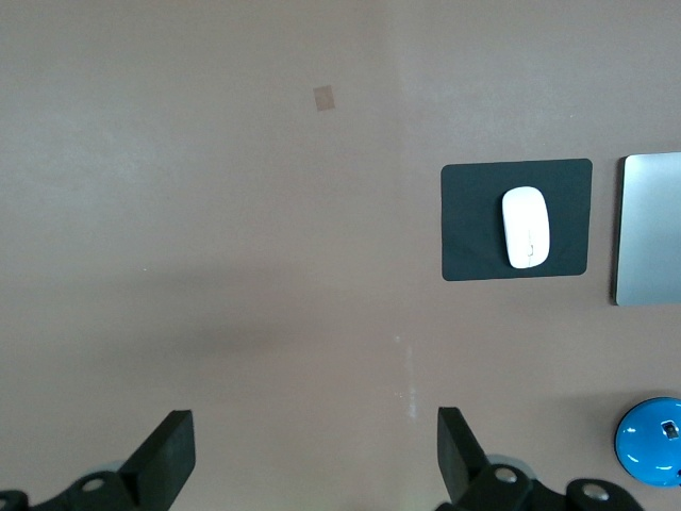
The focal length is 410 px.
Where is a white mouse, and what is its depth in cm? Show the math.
Location: (524, 207)
Edges: (521, 186), (531, 267)
Span in the image = sqrt((531 - 521)^2 + (267 - 186)^2) = 82 px
True span: about 11.0 cm
Depth = focal length * true span / span in the image = 410 * 11.0 / 82 = 55.0 cm
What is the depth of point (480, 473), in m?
0.109
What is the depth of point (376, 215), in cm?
57.3
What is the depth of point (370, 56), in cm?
53.3
